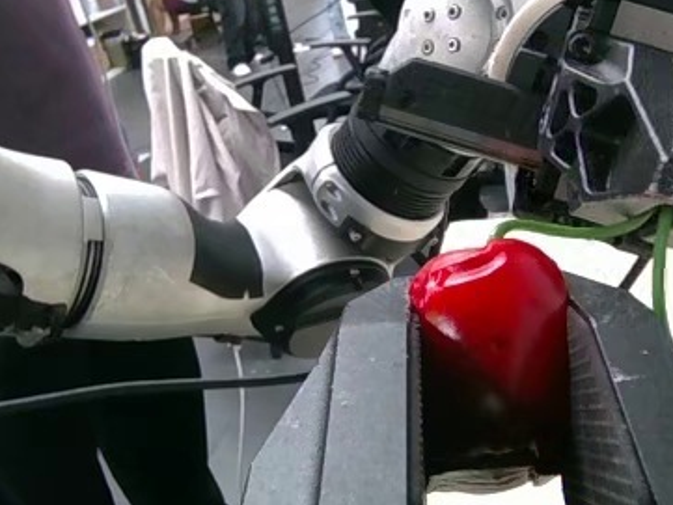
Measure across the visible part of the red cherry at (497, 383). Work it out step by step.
True span ≈ 2.6 cm
Opposite edges: (484, 246), (505, 468)
Span in pixels = √((505 − 484)² + (468 − 246)²) = 223 px
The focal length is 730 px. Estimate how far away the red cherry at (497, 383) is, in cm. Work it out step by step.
Distance from the camera = focal length × true span / span in pixels = 730 × 2.6 / 223 = 8.5 cm
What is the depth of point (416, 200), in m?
0.32
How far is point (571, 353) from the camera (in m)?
0.08
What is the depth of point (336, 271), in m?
0.32
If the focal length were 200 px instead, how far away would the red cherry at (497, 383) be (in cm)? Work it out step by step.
Distance from the camera = focal length × true span / span in pixels = 200 × 2.6 / 223 = 2.3 cm
